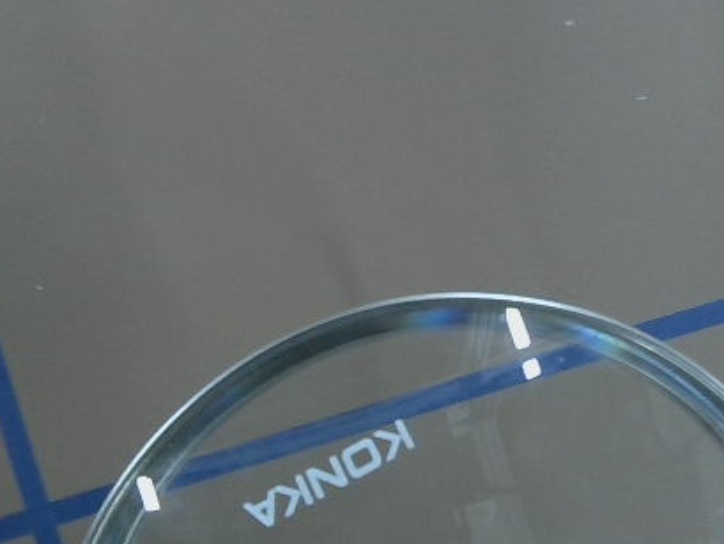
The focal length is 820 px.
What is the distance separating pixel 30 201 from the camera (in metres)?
0.348

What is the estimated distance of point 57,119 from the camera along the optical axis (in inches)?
13.72

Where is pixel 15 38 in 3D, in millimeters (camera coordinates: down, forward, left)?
(-95, 349, 141)

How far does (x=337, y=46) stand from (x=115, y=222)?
0.382ft

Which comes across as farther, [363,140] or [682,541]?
[363,140]

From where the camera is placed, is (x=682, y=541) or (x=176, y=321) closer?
(x=682, y=541)

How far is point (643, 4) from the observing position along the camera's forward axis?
1.130 feet

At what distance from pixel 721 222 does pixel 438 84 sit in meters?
0.135

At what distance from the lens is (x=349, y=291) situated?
1.131 feet

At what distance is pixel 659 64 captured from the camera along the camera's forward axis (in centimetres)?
34.4

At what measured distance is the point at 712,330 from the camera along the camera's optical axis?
0.341 m

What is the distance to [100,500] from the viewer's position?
1.133ft

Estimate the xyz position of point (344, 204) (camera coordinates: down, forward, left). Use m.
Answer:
(-0.028, 0.345, 0.007)

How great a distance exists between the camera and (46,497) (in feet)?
1.133

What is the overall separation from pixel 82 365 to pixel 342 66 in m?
0.163

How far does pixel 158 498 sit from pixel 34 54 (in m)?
0.216

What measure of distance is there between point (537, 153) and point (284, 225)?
11.1 centimetres

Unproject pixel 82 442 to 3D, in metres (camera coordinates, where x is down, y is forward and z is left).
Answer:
(0.070, 0.346, 0.114)

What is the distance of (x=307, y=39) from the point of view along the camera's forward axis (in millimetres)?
347

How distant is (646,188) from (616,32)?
68 millimetres
